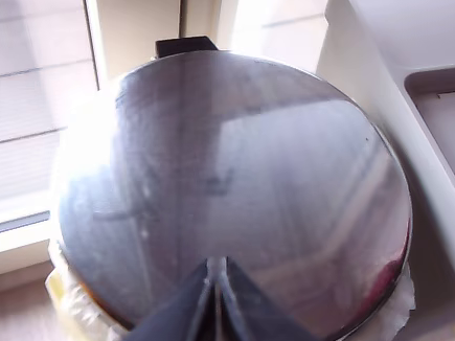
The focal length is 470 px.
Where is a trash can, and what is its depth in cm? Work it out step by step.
Location: (226, 197)
Edge pixels: (52, 199), (410, 206)
Size in pixels = √((410 − 52)² + (206 − 199)²) = 358 px
Actual size ≈ 28.6 cm
Distance = focal length × actual size / size in pixels = 470 × 28.6 / 358 = 37.5 cm
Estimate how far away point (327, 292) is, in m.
0.337
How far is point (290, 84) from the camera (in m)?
0.457
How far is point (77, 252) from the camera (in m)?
0.341
